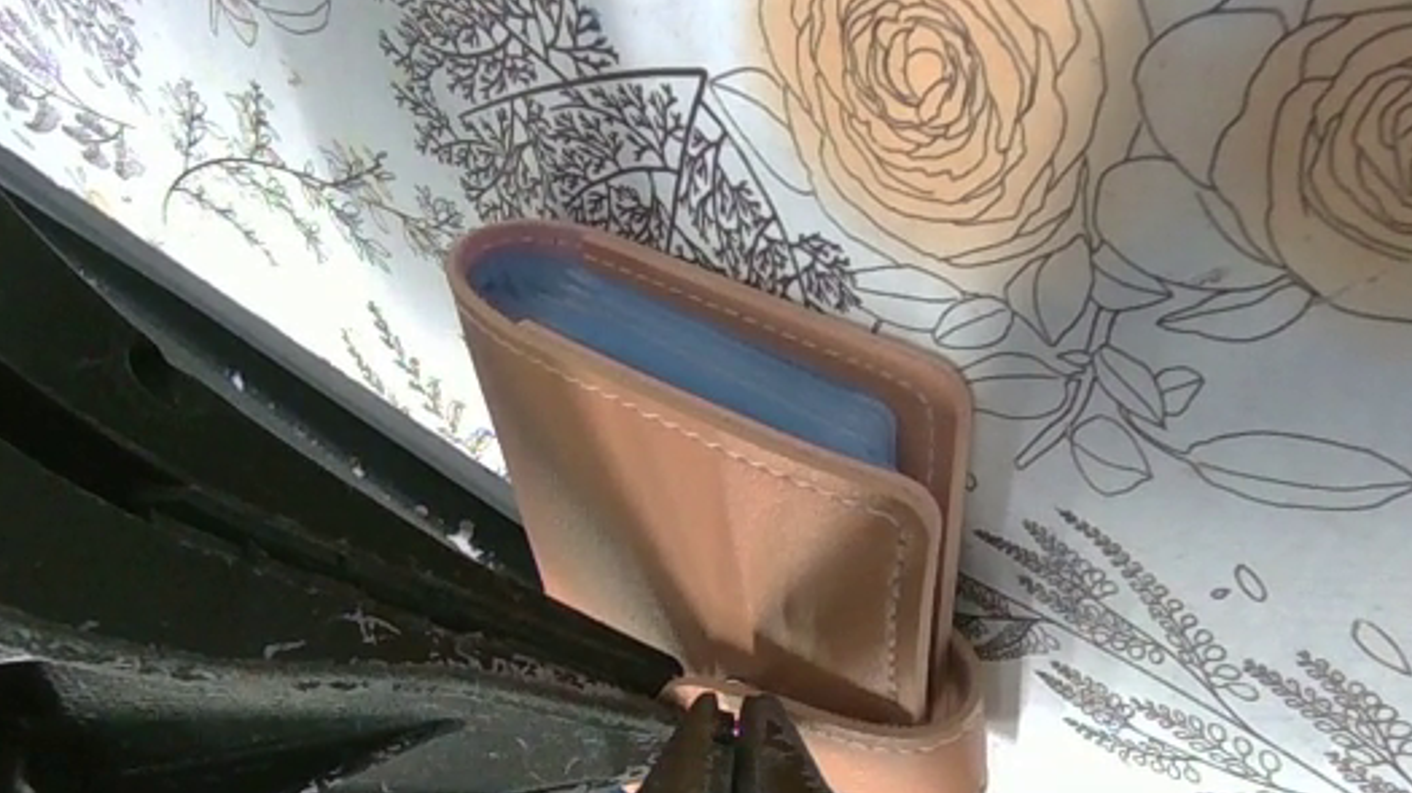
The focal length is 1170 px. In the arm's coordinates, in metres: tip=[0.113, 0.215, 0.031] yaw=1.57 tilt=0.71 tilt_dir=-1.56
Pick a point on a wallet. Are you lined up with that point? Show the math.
Wallet: at (730, 436)
Where the gripper would land if lowered vertically: (777, 677)
Gap right in the picture ≈ -0.009 m
Gap up in the picture ≈ 0.037 m
Picture right, in the arm's axes = (cos(yaw), sin(yaw)) = (cos(1.57), sin(1.57)) = (0.001, 1.000)
Picture up, in the arm's axes = (-sin(yaw), cos(yaw)) = (-1.000, 0.001)
Move = gap right · picture right + gap up · picture up = -0.009 · (0.001, 1.000) + 0.037 · (-1.000, 0.001) = (-0.037, -0.009) m
Goal = tip + move = (0.113, 0.215) + (-0.037, -0.009) = (0.076, 0.206) m
Distance to move = √((-0.037)² + (-0.009)²) = 0.038 m
Lined up (within 0.02 m)? 0.038 ≥ 0.02, so no
